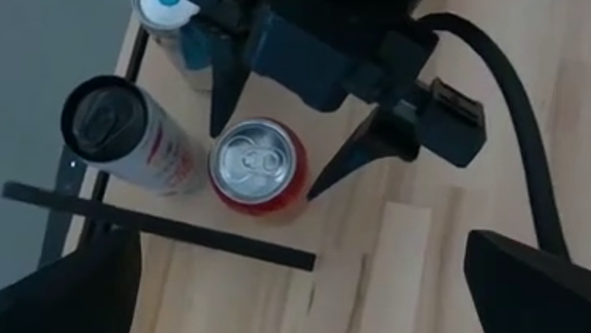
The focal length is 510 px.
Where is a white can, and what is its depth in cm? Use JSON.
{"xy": [121, 132], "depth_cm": 30.0}
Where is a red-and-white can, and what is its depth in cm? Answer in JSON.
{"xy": [259, 165], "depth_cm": 32.1}
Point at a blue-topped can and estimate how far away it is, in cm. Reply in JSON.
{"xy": [163, 10], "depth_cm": 33.7}
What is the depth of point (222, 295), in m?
0.47
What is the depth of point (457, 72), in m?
0.49
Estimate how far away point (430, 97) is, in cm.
24.4
